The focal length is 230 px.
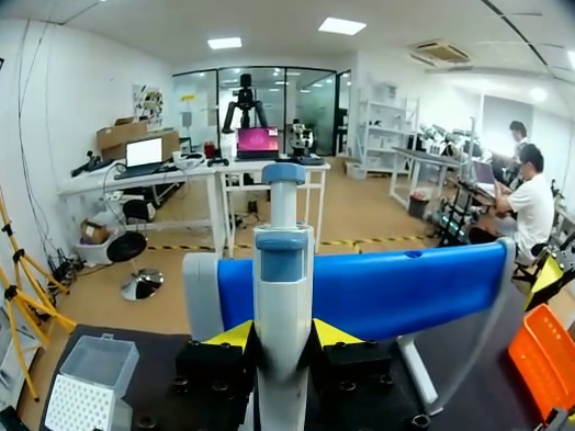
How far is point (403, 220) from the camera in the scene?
2.58m

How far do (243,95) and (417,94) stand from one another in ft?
12.84

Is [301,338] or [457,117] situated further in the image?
[457,117]

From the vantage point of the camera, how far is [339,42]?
3.40 meters

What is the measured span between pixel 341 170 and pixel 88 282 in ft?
14.34

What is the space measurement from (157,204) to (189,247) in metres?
1.15

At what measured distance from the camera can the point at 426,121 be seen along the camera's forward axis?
4.28 m

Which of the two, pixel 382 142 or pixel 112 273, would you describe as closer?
pixel 112 273

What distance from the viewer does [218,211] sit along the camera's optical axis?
1790 millimetres

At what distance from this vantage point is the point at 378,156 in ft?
13.75

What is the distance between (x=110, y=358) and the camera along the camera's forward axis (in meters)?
0.25

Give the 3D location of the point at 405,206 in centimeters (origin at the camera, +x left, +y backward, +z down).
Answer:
(-162.7, -293.0, -14.5)

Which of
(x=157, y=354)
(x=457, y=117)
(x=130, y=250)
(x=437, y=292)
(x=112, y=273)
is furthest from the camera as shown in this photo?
(x=457, y=117)

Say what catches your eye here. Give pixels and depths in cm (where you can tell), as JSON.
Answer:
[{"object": "white tip box", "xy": [83, 394]}, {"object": "pipette stand", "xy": [380, 287], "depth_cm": 13.9}, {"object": "white pipette", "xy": [283, 322], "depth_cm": 7.7}]

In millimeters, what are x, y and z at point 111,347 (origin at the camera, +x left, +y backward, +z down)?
(301, -263, 218)

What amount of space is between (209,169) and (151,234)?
121.4 cm

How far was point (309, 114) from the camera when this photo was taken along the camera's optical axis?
5316mm

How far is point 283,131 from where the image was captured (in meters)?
5.36
